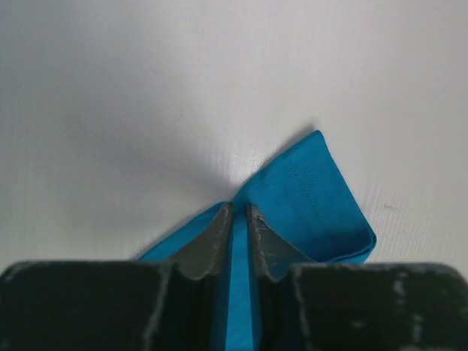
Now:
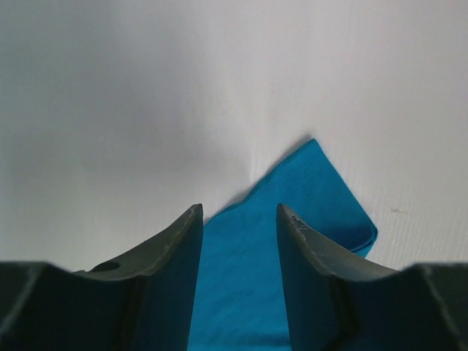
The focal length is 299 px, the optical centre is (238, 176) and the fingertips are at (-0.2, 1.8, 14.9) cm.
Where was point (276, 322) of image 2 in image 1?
[249, 338]
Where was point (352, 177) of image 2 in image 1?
[355, 175]
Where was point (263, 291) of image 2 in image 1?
[243, 305]
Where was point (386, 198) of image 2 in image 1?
[387, 200]
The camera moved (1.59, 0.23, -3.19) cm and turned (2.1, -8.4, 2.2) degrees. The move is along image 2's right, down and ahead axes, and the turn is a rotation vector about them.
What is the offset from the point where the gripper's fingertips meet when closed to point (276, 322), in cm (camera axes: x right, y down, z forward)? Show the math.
Match in image 1: (249, 338)
Lens distortion: small
With the camera's turn undone = (249, 338) rotated by (-2.1, 8.4, -2.2) degrees = (301, 354)
Shift in y = 354 − 322 = 32 px
Pixels from centre = 354 − 176 = 178 px
Depth = (focal length × move down − pixels from centre × move ahead) ÷ shift = (299 × 0.23 − 178 × (-3.19)) ÷ 32 = (68.77 − (-567.82)) ÷ 32 = 636.59 ÷ 32 = 19.9 cm
Right of the camera = (x − centre x) × depth ÷ focal length = (276 − 238) × 19.9 ÷ 299 = 2.5 cm
Down from the camera = (y − centre y) × depth ÷ focal length = (322 − 176) × 19.9 ÷ 299 = 9.7 cm
Offset = (right, down, depth) − fingertips = (2.5, 9.7, 19.9) − (-0.2, 1.8, 14.9) = (2.7, 7.9, 5.0) cm
Between the fingers? no
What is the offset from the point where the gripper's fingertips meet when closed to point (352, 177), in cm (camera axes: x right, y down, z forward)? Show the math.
Match in image 1: (355, 175)
Lens distortion: small
With the camera's turn undone = (355, 175) rotated by (-2.1, 8.4, -2.2) degrees = (409, 181)
Shift in x = 409 − 352 = 57 px
Pixels from centre = 409 − 238 = 171 px
Depth = (focal length × move right − pixels from centre × move ahead) ÷ shift = (299 × 1.59 − 171 × (-3.19)) ÷ 57 = (475.41 − (-545.49)) ÷ 57 = 1020.9 ÷ 57 = 17.9 cm
Right of the camera = (x − centre x) × depth ÷ focal length = (352 − 238) × 17.9 ÷ 299 = 6.8 cm
Down from the camera = (y − centre y) × depth ÷ focal length = (177 − 176) × 17.9 ÷ 299 = 0.1 cm
Offset = (right, down, depth) − fingertips = (6.8, 0.1, 17.9) − (-0.2, 1.8, 14.9) = (7.0, -1.7, 3.0) cm
Between the fingers? no
